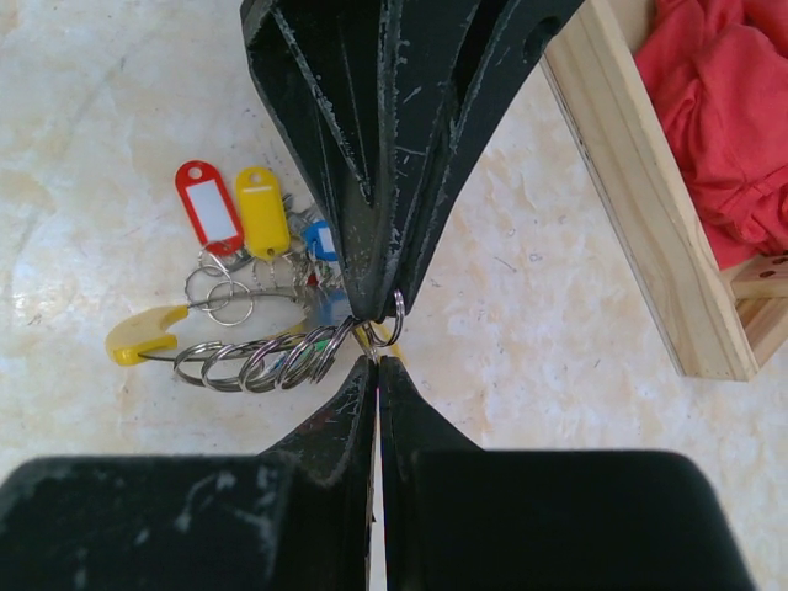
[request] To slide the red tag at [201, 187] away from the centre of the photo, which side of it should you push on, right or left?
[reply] right
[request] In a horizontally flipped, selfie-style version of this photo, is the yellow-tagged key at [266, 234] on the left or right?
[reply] right
